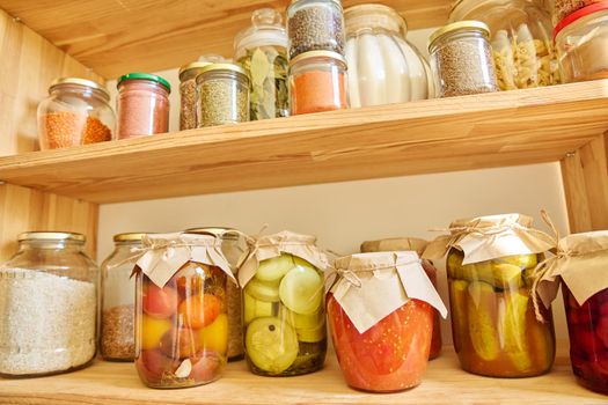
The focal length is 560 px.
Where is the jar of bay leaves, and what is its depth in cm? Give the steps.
Pixel: (265, 64)
Edge pixels: (261, 9), (270, 117)
Size in pixels = √((270 - 261)² + (117 - 9)²) = 108 px
Actual size ≈ 14.0 cm
Distance = focal length · actual size / size in pixels = 560 · 14.0 / 108 = 72.6 cm
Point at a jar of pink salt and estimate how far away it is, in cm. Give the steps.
Pixel: (143, 105)
Edge pixels: (138, 135), (146, 73)
Size in pixels = √((146 - 138)² + (135 - 73)²) = 63 px
Actual size ≈ 8.1 cm
Distance = focal length · actual size / size in pixels = 560 · 8.1 / 63 = 72.0 cm
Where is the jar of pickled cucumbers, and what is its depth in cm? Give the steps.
Pixel: (497, 295)
Edge pixels: (483, 216), (511, 376)
Size in pixels = √((511 - 483)² + (376 - 216)²) = 162 px
Actual size ≈ 17.3 cm
Distance = focal length · actual size / size in pixels = 560 · 17.3 / 162 = 59.8 cm
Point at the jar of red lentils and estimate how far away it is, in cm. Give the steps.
Pixel: (75, 115)
Edge pixels: (38, 130), (109, 100)
Size in pixels = √((109 - 38)² + (130 - 100)²) = 77 px
Actual size ≈ 10.4 cm
Distance = focal length · actual size / size in pixels = 560 · 10.4 / 77 = 75.6 cm
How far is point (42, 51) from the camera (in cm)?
83.2
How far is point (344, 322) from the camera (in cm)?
58.4
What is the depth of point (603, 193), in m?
0.658
